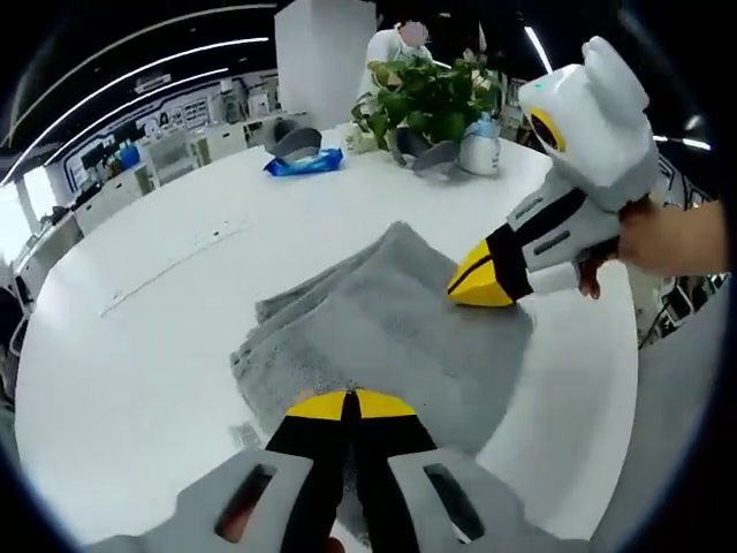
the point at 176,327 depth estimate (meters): 0.199
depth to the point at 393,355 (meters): 0.151
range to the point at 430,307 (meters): 0.186
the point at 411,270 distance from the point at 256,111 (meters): 3.509
